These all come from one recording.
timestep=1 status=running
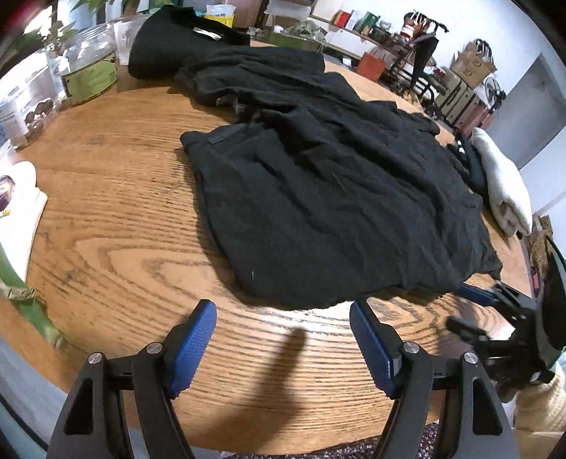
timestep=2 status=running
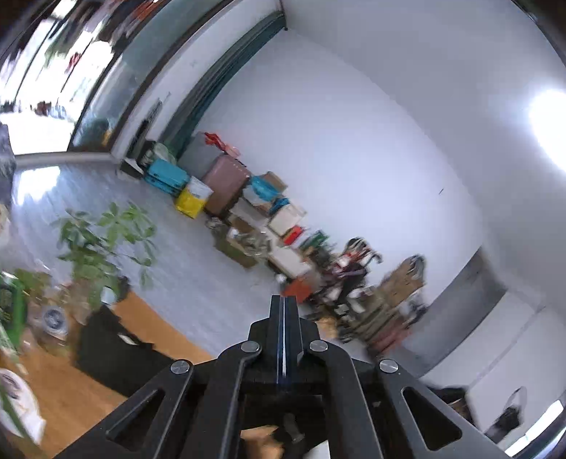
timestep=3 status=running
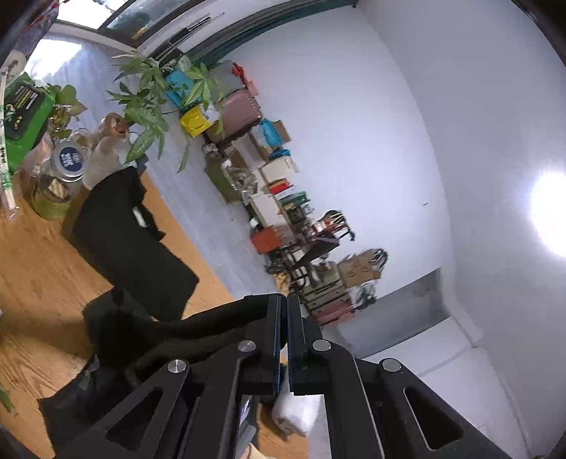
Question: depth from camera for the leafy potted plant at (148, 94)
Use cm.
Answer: 34

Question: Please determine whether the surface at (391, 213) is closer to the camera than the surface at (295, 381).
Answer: Nope

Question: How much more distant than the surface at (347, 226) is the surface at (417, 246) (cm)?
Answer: 69

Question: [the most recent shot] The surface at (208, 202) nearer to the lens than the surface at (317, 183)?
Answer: Yep

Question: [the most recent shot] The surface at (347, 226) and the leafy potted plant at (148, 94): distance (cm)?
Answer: 225

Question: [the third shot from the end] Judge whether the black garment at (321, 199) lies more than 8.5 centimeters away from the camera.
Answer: Yep

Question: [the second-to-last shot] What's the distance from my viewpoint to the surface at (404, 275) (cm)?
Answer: 262

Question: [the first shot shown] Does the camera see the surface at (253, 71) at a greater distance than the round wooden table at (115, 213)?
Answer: Yep

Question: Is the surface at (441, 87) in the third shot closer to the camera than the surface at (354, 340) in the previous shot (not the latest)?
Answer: Yep

